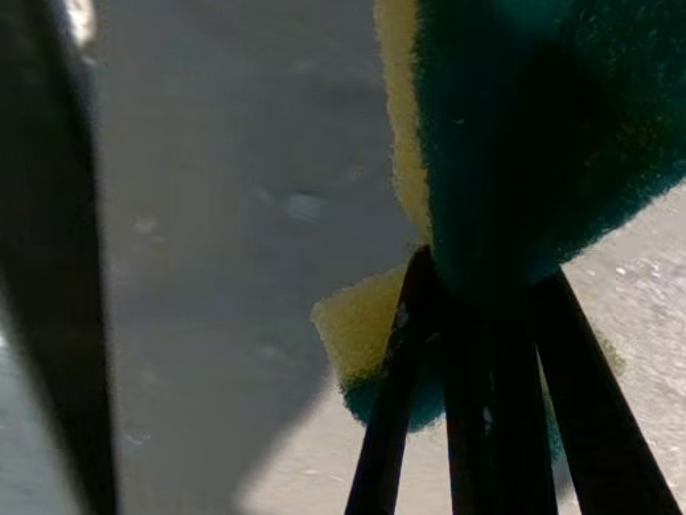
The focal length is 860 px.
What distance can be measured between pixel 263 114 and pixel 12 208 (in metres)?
0.093

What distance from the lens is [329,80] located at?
264 mm

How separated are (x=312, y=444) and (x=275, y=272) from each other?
6.1cm

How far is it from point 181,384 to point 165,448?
0.024m

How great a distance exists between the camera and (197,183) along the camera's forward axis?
0.278 meters

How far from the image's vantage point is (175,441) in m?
0.295

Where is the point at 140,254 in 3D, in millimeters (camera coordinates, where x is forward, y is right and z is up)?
(285, -65, 0)

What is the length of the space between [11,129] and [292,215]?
3.93 inches

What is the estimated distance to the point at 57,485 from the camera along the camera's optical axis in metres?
0.302

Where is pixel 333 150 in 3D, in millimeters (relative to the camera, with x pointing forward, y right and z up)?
(268, -2, 33)

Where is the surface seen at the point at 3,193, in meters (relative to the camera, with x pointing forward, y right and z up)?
(0.295, -0.112, 0.021)

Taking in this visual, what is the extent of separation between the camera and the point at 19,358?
0.298 m

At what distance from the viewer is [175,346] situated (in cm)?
28.9

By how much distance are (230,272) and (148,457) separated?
0.236 feet

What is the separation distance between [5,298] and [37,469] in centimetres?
6.0

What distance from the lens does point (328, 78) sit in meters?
0.264

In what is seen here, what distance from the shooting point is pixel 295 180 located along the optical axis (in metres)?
0.272

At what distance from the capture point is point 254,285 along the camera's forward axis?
0.927 feet
